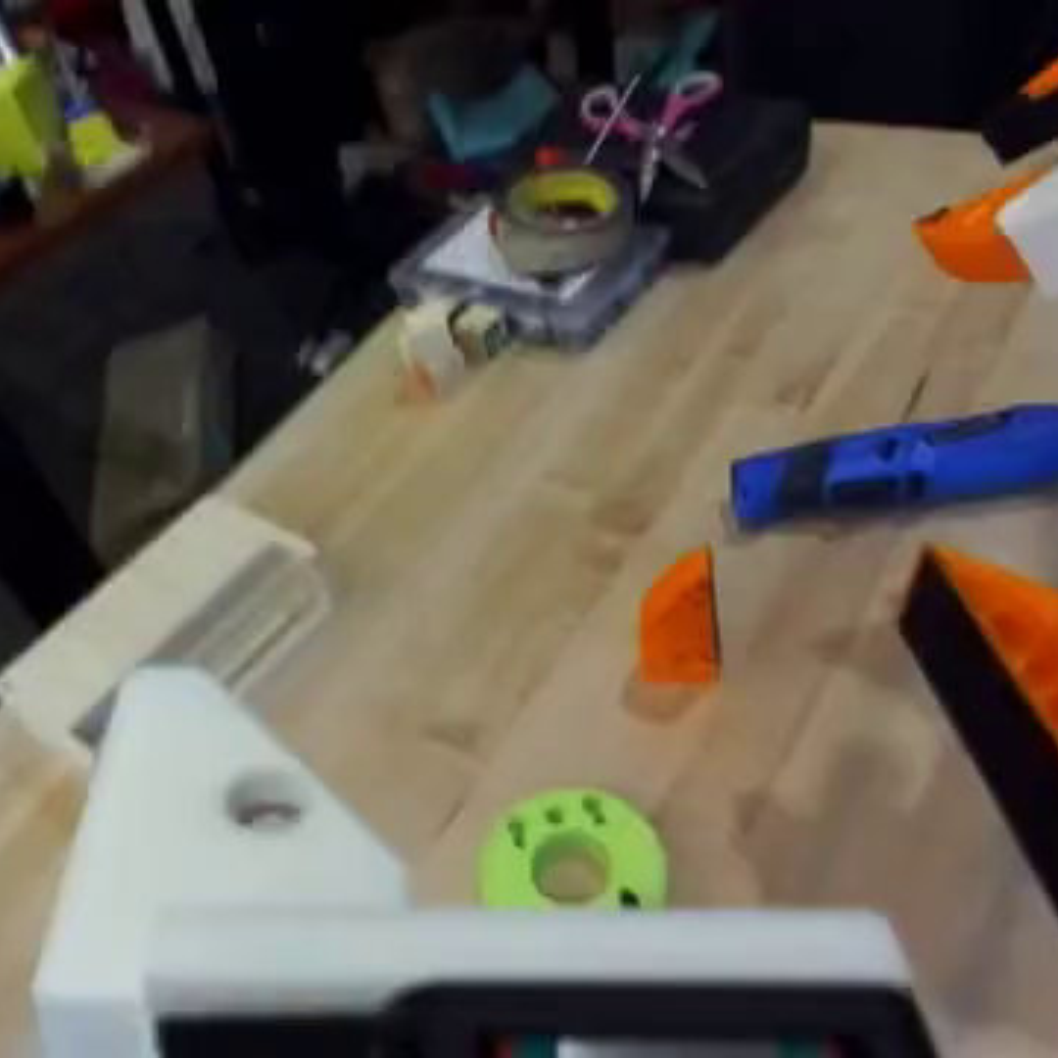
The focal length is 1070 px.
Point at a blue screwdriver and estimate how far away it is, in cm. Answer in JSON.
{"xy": [1015, 451], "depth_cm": 58.7}
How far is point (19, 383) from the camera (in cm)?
272.9
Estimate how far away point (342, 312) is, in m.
2.523
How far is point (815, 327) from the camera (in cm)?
76.2
